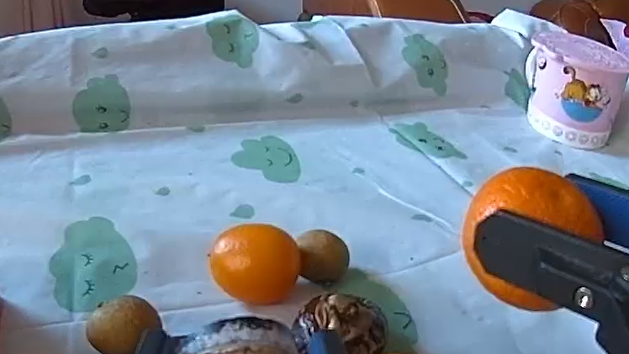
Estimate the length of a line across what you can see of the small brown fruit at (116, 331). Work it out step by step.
Real size ≈ 2.7 cm
Edges: (98, 351), (145, 300)
Size in pixels = √((145 - 98)² + (351 - 300)²) = 69 px
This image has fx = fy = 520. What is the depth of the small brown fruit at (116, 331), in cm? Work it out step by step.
Distance from the camera = focal length · real size / size in pixels = 520 · 2.7 / 69 = 20.3 cm
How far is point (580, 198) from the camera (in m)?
0.131
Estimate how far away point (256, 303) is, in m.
0.224
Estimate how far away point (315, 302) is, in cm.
19.9
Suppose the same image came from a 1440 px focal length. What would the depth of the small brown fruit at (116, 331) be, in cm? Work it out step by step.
Distance from the camera = focal length · real size / size in pixels = 1440 · 2.7 / 69 = 56.3 cm
